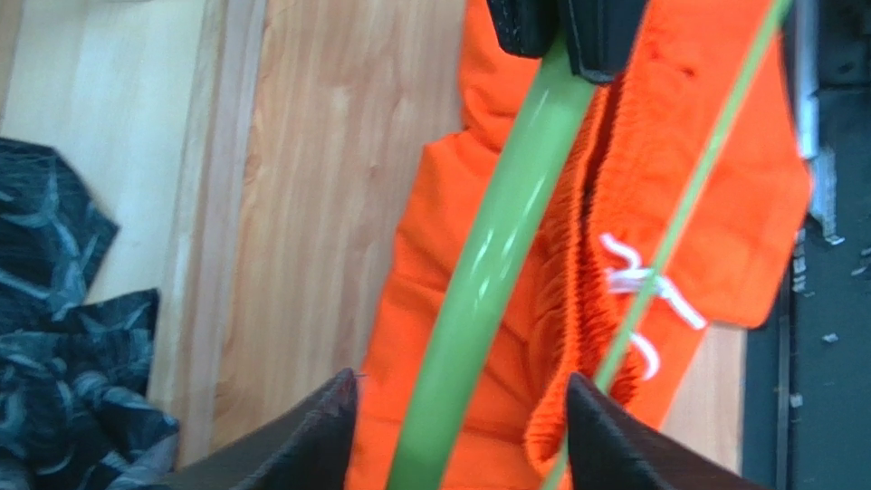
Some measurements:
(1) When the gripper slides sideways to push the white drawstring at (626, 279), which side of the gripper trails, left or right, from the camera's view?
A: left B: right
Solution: A
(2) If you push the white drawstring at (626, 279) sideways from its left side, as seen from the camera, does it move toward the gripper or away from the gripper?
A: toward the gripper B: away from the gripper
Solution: B
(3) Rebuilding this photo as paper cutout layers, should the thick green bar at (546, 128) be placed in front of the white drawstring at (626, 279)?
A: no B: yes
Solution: B
